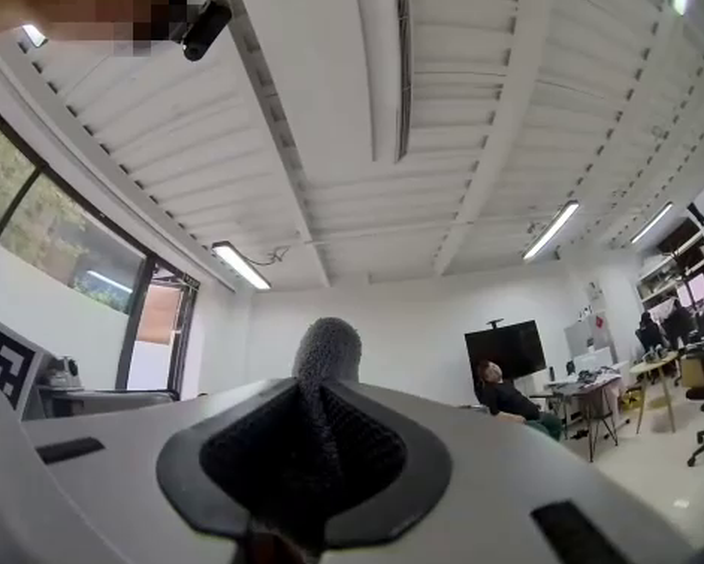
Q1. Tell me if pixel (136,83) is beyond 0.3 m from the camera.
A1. yep

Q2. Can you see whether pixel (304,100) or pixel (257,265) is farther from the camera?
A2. pixel (257,265)

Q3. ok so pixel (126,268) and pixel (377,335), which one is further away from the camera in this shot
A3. pixel (377,335)

